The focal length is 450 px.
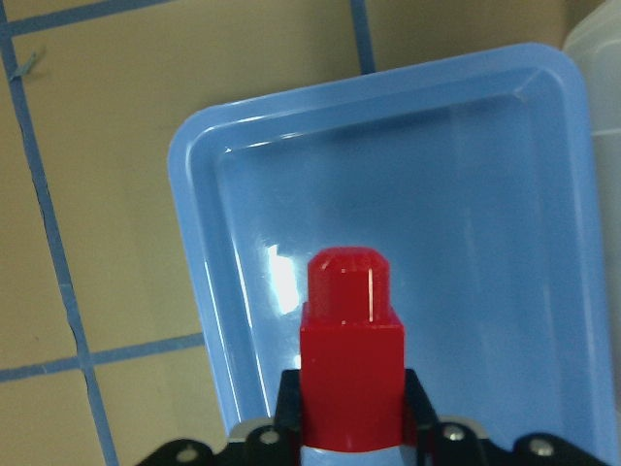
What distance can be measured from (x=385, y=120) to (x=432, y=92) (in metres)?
0.036

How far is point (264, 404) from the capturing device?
1.102ft

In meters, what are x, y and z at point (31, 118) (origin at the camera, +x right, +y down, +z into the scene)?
(-0.197, -0.081, 0.314)

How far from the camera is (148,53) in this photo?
30.8cm

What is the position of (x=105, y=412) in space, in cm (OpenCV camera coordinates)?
(-15.7, 13.4, 34.0)

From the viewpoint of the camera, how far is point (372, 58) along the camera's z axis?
30.6 cm

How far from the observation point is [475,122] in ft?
1.021

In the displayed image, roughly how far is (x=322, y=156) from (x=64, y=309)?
0.219 meters

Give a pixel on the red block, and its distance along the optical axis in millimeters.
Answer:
[349,350], 135 millimeters

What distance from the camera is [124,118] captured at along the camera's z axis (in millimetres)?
313

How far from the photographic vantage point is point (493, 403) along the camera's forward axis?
33.6 centimetres

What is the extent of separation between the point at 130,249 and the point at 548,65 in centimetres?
30.1

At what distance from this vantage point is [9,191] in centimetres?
32.1

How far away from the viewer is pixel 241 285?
12.81 inches

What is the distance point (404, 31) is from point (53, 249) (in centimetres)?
29.1
